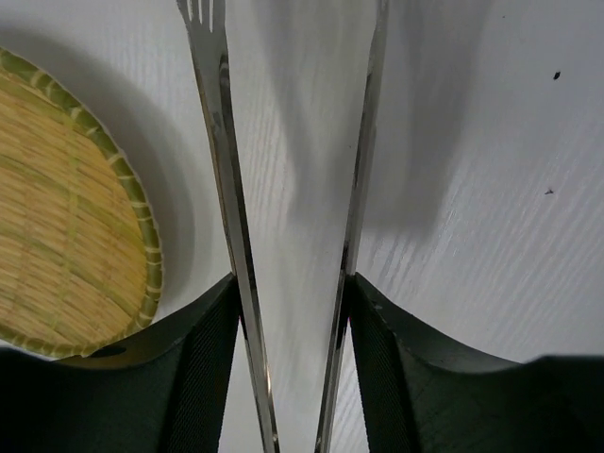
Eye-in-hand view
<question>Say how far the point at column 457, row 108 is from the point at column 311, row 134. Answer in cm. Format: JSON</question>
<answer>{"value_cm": 5.6}</answer>
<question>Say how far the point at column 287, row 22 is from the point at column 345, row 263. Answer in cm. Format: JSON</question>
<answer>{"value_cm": 10.4}</answer>
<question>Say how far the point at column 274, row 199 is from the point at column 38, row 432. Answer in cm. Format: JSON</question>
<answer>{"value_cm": 13.5}</answer>
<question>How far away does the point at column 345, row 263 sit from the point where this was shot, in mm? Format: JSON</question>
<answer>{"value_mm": 175}</answer>
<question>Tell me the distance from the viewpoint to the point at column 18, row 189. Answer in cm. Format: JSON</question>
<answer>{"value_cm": 19.3}</answer>
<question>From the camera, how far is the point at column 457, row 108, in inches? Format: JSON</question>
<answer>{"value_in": 5.3}</answer>
